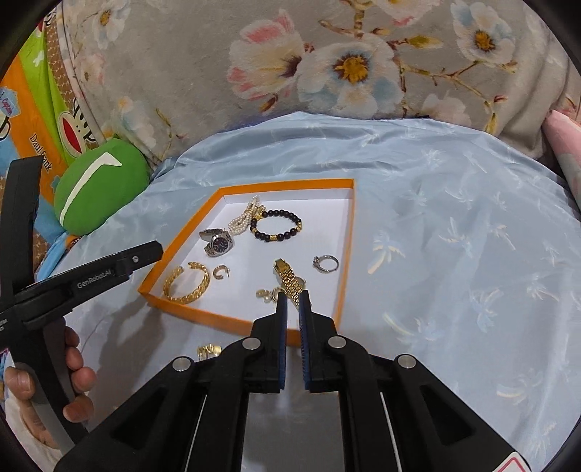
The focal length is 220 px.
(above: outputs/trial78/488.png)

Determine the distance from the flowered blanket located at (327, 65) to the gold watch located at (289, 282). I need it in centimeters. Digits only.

41.1

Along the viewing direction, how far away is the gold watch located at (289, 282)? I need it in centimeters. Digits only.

20.2

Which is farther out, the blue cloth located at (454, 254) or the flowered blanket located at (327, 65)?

flowered blanket

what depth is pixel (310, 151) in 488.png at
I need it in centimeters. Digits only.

37.3

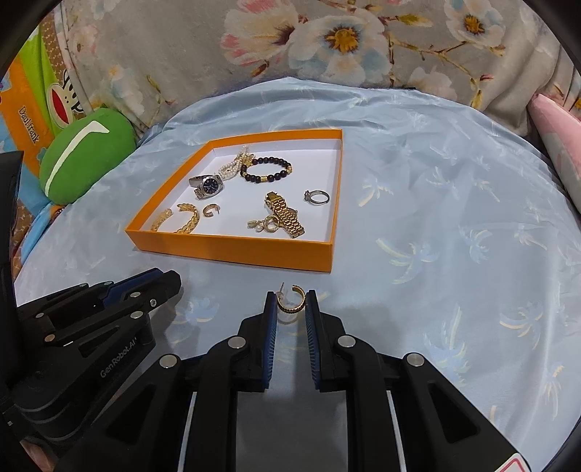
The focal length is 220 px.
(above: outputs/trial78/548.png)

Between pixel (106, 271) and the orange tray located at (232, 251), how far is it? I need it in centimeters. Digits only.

17.4

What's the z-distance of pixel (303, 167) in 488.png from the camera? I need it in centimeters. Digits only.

37.3

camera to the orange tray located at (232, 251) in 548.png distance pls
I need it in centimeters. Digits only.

16.6

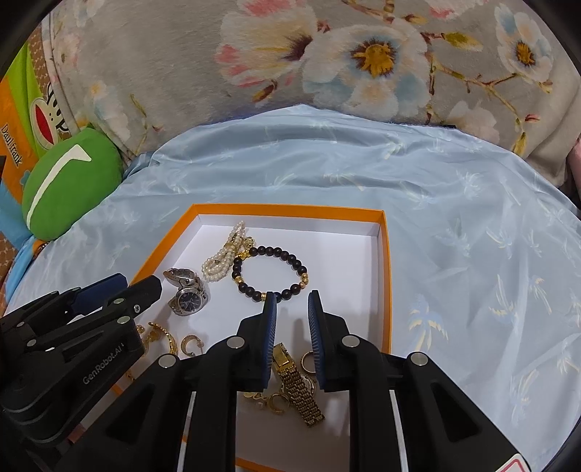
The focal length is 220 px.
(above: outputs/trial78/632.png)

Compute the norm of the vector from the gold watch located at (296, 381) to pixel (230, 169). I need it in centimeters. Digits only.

29.7

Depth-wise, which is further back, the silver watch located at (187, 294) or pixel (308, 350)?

silver watch located at (187, 294)

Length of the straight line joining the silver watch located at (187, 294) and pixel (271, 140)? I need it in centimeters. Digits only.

24.8

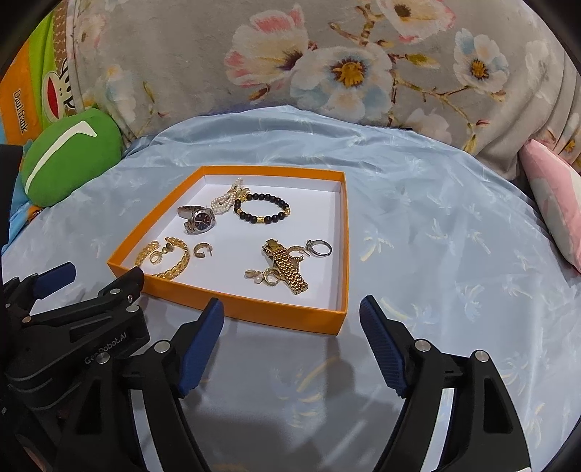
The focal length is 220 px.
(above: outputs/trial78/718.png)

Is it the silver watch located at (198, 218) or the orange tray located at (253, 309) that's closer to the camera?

orange tray

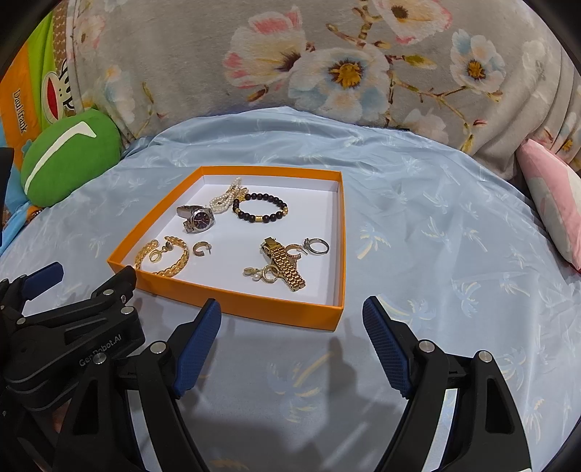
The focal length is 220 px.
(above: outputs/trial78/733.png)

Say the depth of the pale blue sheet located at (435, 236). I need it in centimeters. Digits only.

22.1

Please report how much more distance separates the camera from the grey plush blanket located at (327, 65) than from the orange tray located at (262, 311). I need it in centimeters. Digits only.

19.6

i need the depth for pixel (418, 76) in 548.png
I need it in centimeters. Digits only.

33.9

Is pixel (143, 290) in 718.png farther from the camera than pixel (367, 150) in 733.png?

nope

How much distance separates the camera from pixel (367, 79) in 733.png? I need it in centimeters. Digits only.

35.5

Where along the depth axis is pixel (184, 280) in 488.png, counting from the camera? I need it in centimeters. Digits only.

24.1

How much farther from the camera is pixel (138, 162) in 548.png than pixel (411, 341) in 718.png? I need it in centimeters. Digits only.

32.2

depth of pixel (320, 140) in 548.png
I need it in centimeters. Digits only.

28.5

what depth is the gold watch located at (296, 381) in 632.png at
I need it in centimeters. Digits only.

11.8

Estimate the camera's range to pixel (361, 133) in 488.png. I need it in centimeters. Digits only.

35.0

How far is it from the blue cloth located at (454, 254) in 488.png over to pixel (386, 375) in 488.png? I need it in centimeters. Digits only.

18.0

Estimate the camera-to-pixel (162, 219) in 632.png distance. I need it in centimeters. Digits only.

28.6

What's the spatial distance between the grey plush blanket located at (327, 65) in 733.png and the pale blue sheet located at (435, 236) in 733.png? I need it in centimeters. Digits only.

38.5

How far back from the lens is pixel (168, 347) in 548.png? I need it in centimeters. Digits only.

13.2

